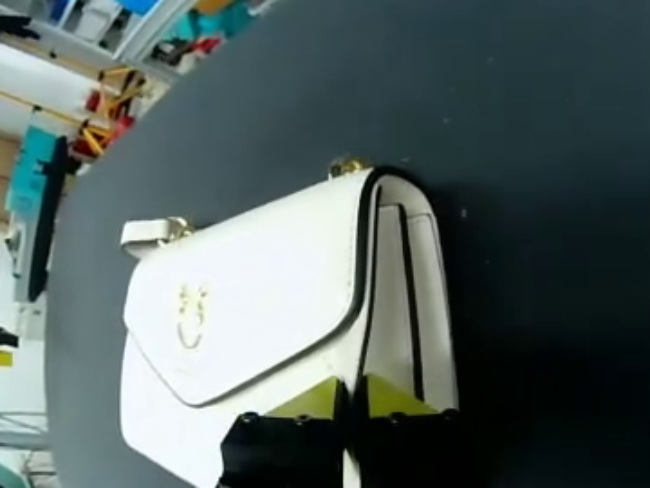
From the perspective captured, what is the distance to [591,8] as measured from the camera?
0.126 m

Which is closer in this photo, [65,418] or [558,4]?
[558,4]

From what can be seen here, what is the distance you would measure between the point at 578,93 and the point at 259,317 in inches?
6.52

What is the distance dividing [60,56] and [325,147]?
12.220 feet

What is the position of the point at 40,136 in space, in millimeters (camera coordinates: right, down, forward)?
(-1211, -436, 1241)

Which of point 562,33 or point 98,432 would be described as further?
point 98,432

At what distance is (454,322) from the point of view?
151 mm

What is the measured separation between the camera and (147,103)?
105.86 inches

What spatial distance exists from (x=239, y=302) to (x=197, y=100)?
278 mm

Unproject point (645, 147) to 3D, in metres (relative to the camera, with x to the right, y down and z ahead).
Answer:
(0.126, -0.037, 0.108)

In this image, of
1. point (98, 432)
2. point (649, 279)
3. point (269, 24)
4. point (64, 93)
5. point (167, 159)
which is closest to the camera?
point (649, 279)

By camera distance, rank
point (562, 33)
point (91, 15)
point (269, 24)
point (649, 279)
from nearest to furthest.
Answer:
point (649, 279), point (562, 33), point (269, 24), point (91, 15)

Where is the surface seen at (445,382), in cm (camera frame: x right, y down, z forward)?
(4.1, 4.8, 12.2)

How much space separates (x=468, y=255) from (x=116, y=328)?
395mm

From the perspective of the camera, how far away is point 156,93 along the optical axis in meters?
2.547

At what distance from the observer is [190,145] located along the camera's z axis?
34.1 centimetres

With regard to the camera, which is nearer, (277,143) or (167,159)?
(277,143)

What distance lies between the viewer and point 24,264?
4.329 feet

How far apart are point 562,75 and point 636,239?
81 mm

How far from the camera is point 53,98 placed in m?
2.767

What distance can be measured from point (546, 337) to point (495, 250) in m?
0.041

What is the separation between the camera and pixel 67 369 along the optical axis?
55.1 centimetres

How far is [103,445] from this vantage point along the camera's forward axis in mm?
391
